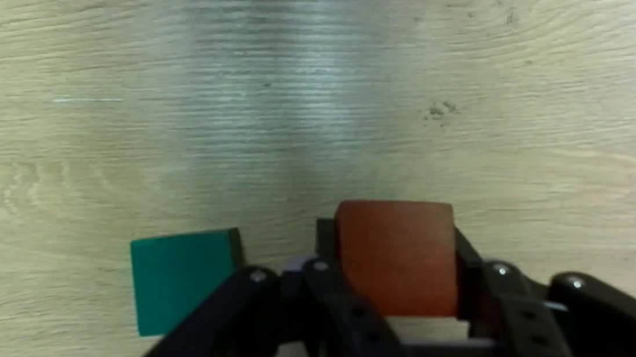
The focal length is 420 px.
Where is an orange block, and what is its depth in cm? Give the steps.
Pixel: (395, 234)
Edge pixels: (396, 201), (396, 315)
Size in the image = 315 − 201 = 114 px
Real size ≈ 4.1 cm
Distance = focal length × real size ÷ size in the image = 420 × 4.1 ÷ 114 = 15.1 cm
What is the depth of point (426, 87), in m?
0.282
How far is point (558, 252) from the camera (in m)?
0.284
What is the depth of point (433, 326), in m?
0.277
